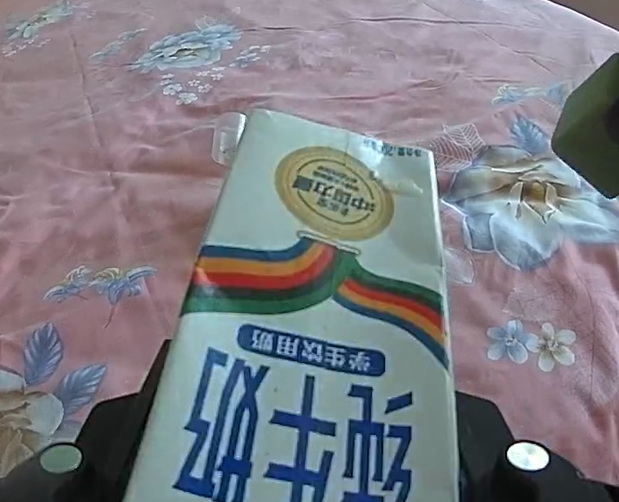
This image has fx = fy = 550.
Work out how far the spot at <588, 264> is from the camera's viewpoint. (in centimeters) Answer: 49.3 cm
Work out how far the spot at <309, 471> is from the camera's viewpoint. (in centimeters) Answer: 7.3 cm
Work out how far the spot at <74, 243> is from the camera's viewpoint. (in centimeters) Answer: 62.7 cm
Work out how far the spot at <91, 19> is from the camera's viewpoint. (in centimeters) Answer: 125.8 cm
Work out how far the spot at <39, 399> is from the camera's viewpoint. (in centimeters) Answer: 47.1 cm
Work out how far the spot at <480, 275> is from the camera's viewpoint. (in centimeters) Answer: 50.3 cm
